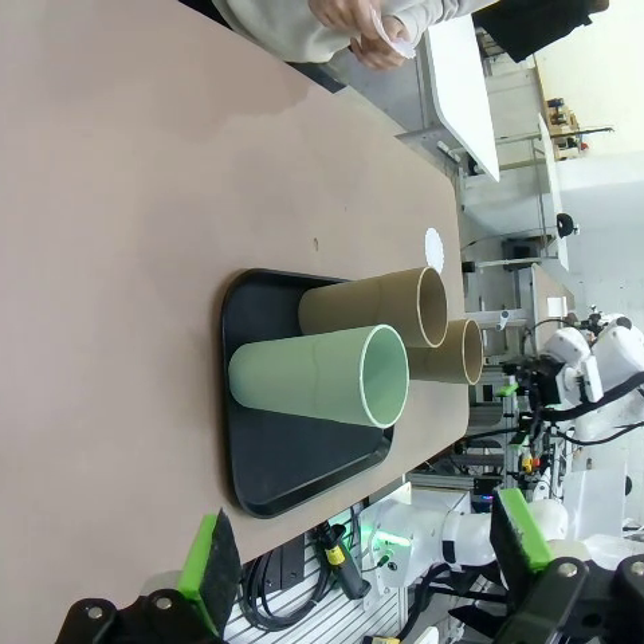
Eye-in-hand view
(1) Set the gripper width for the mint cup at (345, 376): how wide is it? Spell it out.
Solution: Seventy-two millimetres.
